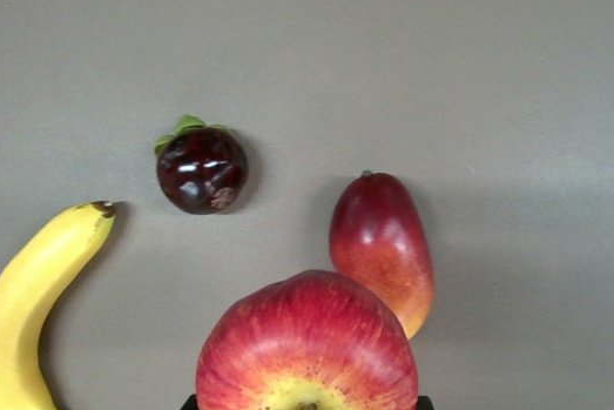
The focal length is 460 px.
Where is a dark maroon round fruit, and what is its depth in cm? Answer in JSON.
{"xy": [201, 168], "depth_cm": 29.2}
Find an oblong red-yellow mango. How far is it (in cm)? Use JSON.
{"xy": [380, 251], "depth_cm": 29.2}
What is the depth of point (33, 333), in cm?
33.5
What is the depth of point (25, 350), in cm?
33.2
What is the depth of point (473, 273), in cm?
35.2
